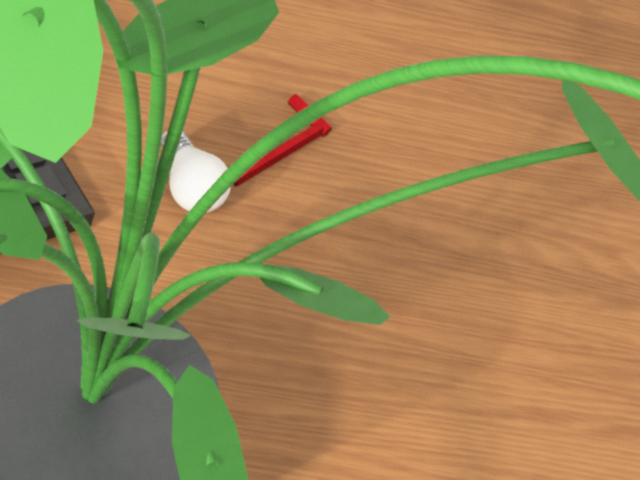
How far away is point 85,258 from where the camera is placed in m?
0.68

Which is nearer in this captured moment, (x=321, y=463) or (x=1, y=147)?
(x=1, y=147)

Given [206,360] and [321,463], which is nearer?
[206,360]

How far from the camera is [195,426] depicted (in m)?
0.45

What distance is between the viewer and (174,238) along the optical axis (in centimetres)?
46.3

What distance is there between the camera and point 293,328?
684 millimetres

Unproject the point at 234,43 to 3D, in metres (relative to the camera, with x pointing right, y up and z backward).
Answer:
(-0.021, 0.049, -0.406)

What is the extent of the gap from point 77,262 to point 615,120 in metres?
0.39

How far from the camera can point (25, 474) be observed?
1.695ft

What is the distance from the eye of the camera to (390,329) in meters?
0.70

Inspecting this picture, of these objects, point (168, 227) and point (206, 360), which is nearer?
point (206, 360)

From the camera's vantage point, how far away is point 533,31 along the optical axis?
2.775ft

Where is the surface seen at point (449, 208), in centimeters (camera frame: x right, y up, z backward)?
(6.0, 1.5, -75.2)

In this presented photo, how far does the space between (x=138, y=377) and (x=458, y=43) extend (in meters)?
0.34

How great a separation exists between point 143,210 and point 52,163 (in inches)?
9.43

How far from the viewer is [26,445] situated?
52.3 centimetres

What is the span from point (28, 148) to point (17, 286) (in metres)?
0.36
